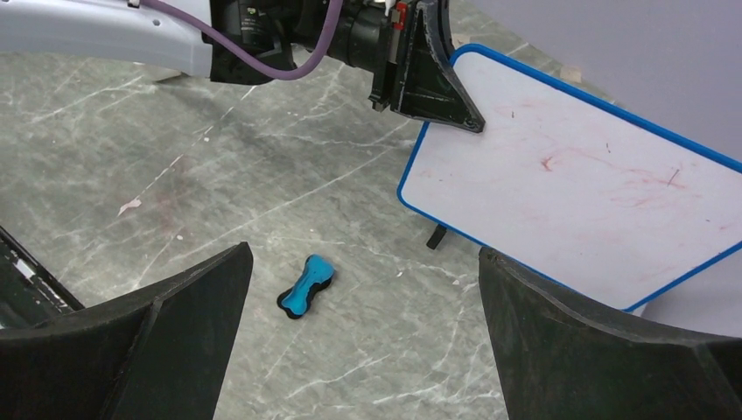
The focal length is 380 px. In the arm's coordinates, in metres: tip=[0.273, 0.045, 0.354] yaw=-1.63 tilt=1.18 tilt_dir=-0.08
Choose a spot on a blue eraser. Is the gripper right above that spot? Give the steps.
Blue eraser: at (295, 299)
Spot straight below the gripper: (362, 307)
Offset right in the picture: about -0.081 m
Offset up in the picture: about 0.006 m
Picture right, in the arm's axes = (cos(yaw), sin(yaw)) = (cos(-1.63), sin(-1.63)) = (-0.059, -0.998)
Picture up, in the arm's axes = (-sin(yaw), cos(yaw)) = (0.998, -0.059)
Move = offset right * picture right + offset up * picture up = -0.081 * (-0.059, -0.998) + 0.006 * (0.998, -0.059) = (0.011, 0.080) m
Target = tip + move = (0.273, 0.045) + (0.011, 0.080) = (0.284, 0.125) m
Length of the move = sqrt(0.011^2 + 0.080^2) = 0.081 m
Lined up (within 0.02 m)? 0.081 >= 0.02, so no
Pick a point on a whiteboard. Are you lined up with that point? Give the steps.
Whiteboard: at (576, 188)
Spot straight below the gripper: (362, 307)
Offset right in the picture: about 0.205 m
Offset up in the picture: about 0.103 m
Picture right, in the arm's axes = (cos(yaw), sin(yaw)) = (cos(-1.63), sin(-1.63)) = (-0.059, -0.998)
Picture up, in the arm's axes = (-sin(yaw), cos(yaw)) = (0.998, -0.059)
Move = offset right * picture right + offset up * picture up = 0.205 * (-0.059, -0.998) + 0.103 * (0.998, -0.059) = (0.091, -0.211) m
Target = tip + move = (0.273, 0.045) + (0.091, -0.211) = (0.364, -0.166) m
Length of the move = sqrt(0.091^2 + (-0.211)^2) = 0.230 m
Lined up (within 0.02 m)? 0.230 >= 0.02, so no
